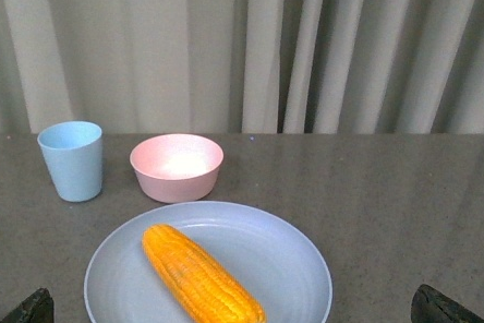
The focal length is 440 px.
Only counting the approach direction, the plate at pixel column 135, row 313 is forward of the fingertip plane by 214 millimetres.
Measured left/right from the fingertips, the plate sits 63 millimetres to the left.
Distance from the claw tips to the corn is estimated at 260 millimetres.
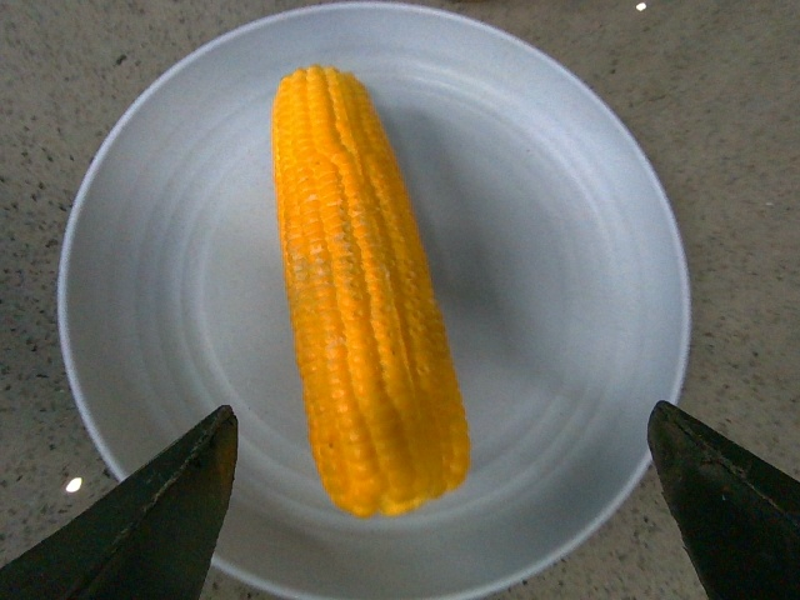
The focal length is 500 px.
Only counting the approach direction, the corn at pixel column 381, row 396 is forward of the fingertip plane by 36 millimetres.
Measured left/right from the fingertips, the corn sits 13 millimetres to the left.
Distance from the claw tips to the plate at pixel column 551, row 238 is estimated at 137 millimetres.
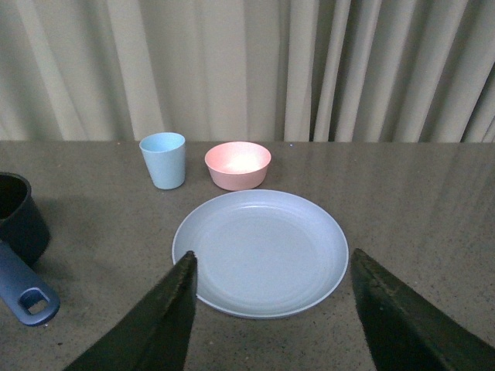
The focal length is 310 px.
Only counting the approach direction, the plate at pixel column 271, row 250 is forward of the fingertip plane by 245 millimetres.
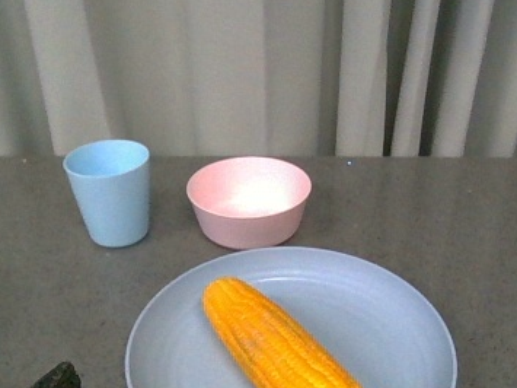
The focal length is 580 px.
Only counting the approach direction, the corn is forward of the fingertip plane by 190 millimetres.
